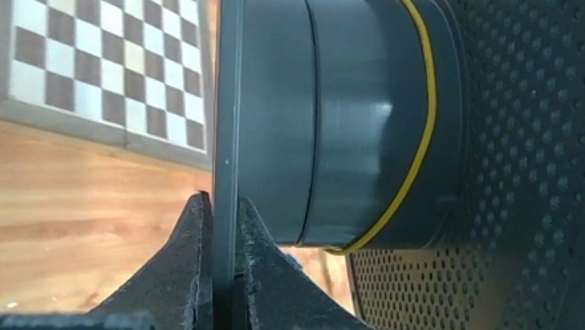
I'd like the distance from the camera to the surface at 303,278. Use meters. Along the camera's viewing axis, the surface at 303,278 is 0.094 m out.
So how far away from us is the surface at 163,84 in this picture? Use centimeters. Measured from the camera, the surface at 163,84 is 58.4 cm away.
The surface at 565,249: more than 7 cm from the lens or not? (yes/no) Yes
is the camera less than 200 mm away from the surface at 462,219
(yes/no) Yes
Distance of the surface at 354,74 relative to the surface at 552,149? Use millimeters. Between the surface at 552,149 and the surface at 354,74, the distance is 52 mm.
